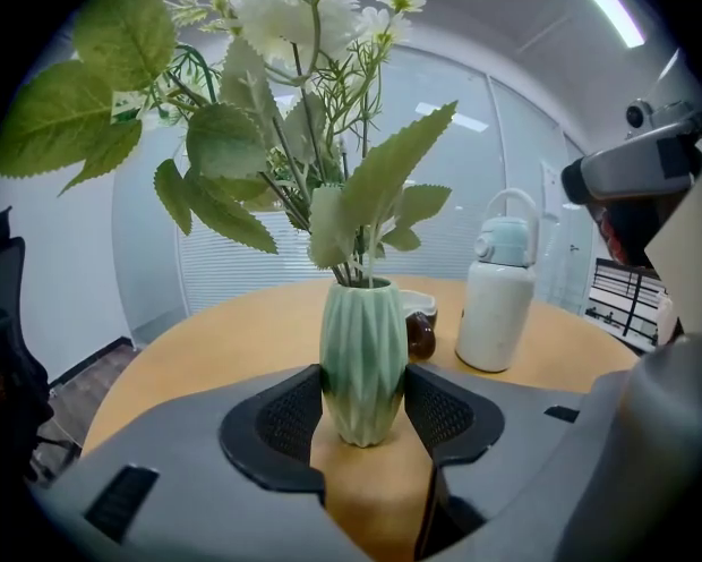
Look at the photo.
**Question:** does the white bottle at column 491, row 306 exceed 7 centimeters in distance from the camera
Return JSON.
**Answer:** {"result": true}

